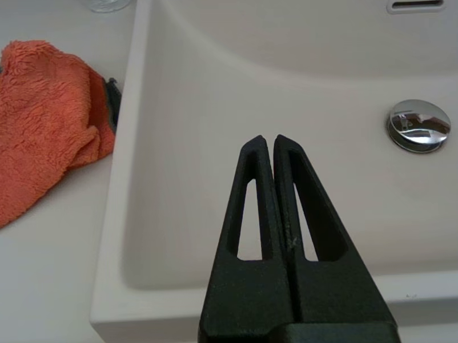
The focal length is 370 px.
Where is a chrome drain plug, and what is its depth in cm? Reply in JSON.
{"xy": [418, 124], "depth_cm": 41.8}
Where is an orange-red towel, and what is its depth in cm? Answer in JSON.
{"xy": [32, 130], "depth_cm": 29.5}
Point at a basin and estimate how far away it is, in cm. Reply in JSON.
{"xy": [272, 79], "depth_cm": 46.2}
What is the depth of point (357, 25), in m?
0.437
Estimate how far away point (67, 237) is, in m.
0.300
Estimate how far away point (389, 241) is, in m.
0.339
